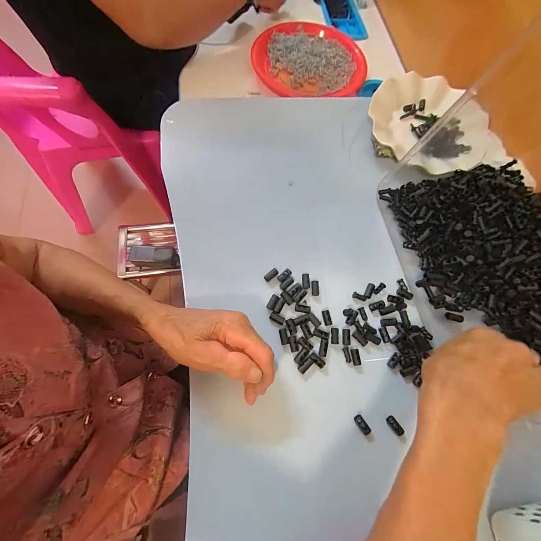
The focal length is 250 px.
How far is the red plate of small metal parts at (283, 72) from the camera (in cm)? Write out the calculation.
Opposite edges: (250, 59), (366, 60)
True span ~ 23.8 cm
Span in the image = sqrt((366 - 250)**2 + (60 - 59)**2) = 116 px
Distance = focal length * true span / span in the image = 250 * 23.8 / 116 = 51.3 cm
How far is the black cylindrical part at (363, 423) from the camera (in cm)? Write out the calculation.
Opposite edges: (355, 415), (369, 435)
True span ~ 2.5 cm
Span in the image = sqrt((369 - 355)**2 + (435 - 415)**2) = 24 px
Distance = focal length * true span / span in the image = 250 * 2.5 / 24 = 26.0 cm
